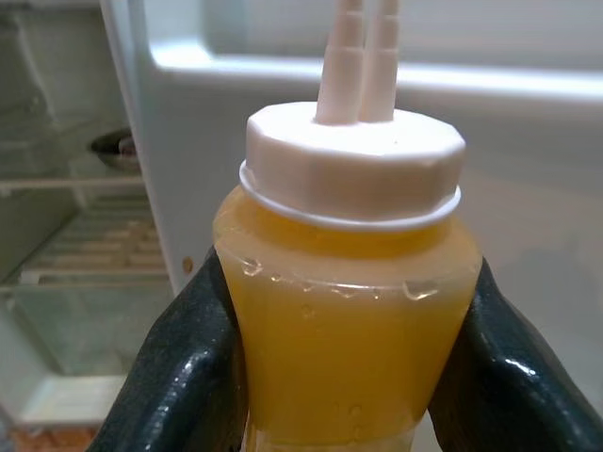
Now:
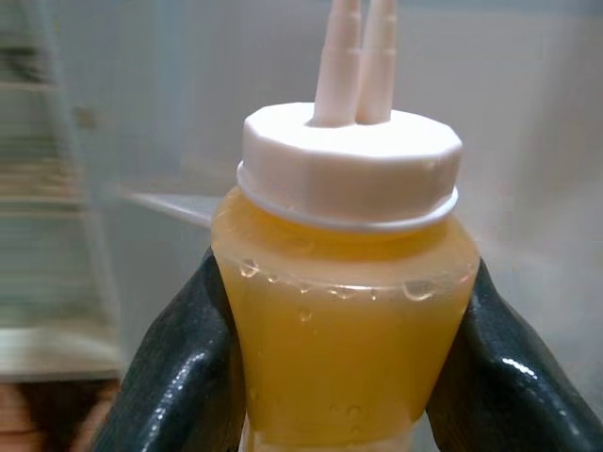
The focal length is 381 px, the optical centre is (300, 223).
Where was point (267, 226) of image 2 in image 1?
moved
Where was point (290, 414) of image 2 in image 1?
moved
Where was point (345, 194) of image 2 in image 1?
moved
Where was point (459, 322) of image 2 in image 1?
on the gripper
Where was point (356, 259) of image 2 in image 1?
moved
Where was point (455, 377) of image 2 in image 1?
on the gripper
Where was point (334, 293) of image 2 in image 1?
moved
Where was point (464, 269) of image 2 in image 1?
on the gripper
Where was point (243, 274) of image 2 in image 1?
moved
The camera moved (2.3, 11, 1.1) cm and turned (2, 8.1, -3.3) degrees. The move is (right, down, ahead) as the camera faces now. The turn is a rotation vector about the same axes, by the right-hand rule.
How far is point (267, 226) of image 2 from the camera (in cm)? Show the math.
Match in image 1: it moved, so can't triangulate
Depth by eye ≈ 6.2 cm
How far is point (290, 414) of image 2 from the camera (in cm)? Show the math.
Match in image 1: it moved, so can't triangulate
Depth by eye ≈ 6.6 cm
